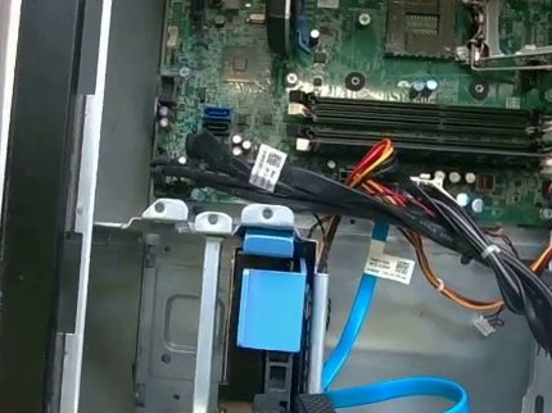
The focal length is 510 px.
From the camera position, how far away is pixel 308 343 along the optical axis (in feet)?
0.58

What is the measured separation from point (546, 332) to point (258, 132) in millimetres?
186

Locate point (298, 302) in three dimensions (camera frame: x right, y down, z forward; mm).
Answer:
(7, 32, 168)

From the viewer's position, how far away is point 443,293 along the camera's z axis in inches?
11.86

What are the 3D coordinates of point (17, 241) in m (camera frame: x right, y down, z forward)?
(-0.079, 0.011, 0.152)

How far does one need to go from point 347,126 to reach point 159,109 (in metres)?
0.11

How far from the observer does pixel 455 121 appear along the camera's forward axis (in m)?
0.31

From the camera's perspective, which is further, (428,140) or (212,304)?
(428,140)

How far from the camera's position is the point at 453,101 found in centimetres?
31.5

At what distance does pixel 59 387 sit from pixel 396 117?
0.23 m

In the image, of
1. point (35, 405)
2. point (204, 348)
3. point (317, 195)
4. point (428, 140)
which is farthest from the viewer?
point (428, 140)

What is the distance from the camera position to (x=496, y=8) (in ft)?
1.02

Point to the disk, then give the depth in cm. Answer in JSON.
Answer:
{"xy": [270, 309], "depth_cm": 16.7}

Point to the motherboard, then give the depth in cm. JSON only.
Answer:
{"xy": [426, 50], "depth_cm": 31.6}

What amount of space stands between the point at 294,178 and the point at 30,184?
11.9cm

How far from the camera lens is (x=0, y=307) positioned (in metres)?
0.15

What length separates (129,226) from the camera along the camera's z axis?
175mm

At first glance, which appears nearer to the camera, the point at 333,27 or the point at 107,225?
the point at 107,225

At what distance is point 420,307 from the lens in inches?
12.64
